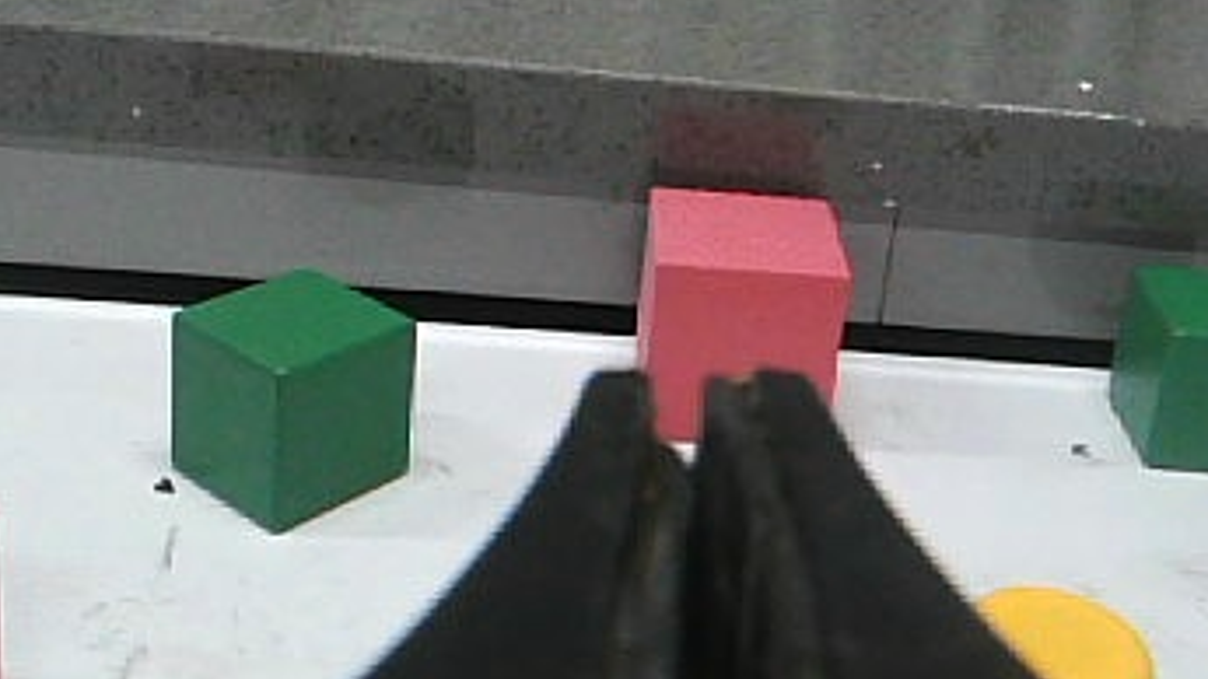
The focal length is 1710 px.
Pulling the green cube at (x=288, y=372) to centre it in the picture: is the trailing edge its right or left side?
left
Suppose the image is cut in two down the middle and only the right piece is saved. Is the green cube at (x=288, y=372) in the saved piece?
no
